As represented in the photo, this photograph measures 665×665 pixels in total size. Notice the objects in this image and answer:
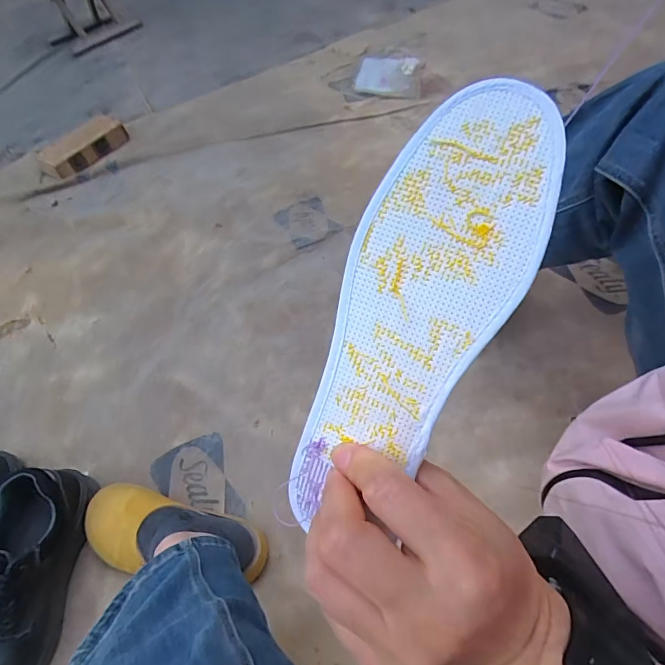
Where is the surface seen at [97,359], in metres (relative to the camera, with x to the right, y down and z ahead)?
(-0.447, 0.051, 0.811)

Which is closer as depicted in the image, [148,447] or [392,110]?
[148,447]

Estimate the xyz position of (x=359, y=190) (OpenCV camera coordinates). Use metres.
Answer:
(0.064, -0.337, 1.012)

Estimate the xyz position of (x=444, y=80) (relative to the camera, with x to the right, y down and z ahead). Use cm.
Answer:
(33.5, -75.4, 127.6)

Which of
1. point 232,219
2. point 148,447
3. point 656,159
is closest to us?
point 656,159

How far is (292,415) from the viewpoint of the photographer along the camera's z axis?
0.68 m

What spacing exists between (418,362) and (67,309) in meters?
0.94

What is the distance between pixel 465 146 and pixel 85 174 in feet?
4.55

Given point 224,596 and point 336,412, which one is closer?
point 336,412

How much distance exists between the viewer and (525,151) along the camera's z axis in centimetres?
18.7

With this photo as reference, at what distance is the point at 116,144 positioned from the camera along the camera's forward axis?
4.445 feet

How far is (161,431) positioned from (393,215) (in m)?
0.63

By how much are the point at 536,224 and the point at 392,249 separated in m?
0.06

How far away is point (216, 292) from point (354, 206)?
358 mm

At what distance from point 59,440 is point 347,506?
723 millimetres

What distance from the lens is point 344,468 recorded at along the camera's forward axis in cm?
19.6

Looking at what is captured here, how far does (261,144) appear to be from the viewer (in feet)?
4.03

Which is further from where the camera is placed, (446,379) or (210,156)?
(210,156)

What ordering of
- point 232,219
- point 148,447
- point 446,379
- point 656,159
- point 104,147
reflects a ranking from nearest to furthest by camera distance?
point 446,379 < point 656,159 < point 148,447 < point 232,219 < point 104,147

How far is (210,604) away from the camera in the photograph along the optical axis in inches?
13.93

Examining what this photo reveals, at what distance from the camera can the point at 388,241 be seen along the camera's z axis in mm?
199

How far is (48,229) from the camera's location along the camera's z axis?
1132 mm

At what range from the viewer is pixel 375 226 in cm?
20.1
